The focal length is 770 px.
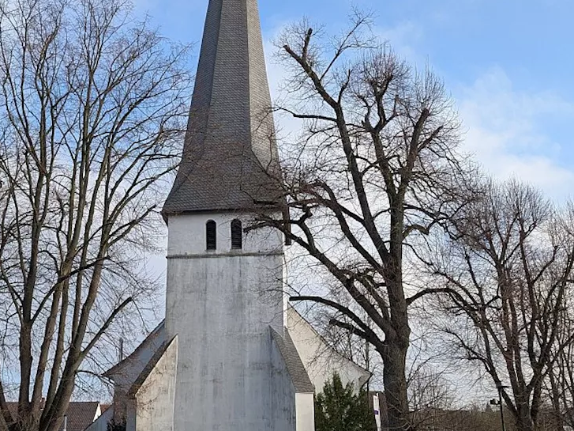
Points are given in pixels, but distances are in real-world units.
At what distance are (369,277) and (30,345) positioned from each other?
7.70 m

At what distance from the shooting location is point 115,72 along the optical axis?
19.3 metres

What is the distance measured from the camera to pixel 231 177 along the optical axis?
25.6m

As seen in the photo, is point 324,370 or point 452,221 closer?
point 452,221

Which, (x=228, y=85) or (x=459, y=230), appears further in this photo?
(x=228, y=85)

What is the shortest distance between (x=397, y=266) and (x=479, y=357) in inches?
350

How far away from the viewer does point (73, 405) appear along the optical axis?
2487 inches

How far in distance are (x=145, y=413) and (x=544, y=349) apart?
11.5 m

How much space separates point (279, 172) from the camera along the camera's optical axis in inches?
633

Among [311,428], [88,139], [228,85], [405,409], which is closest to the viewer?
[405,409]

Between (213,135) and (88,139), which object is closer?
(88,139)

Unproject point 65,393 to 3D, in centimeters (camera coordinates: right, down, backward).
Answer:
(-506, 408, -1729)

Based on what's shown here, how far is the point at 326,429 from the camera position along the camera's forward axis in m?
27.9

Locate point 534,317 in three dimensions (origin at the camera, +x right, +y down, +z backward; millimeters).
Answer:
(6809, 2831, -22261)

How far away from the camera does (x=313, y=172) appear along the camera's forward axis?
51.5 feet

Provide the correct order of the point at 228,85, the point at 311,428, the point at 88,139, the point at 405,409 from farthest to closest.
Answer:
the point at 228,85, the point at 311,428, the point at 88,139, the point at 405,409

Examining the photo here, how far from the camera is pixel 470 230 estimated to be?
15804mm

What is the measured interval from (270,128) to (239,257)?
336 inches

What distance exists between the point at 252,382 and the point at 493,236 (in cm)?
837

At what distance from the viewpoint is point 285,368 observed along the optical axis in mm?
23506

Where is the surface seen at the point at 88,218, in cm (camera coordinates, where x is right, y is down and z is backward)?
(-491, 7, -1883)

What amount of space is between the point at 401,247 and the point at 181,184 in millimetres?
12288

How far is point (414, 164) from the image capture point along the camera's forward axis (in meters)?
15.8
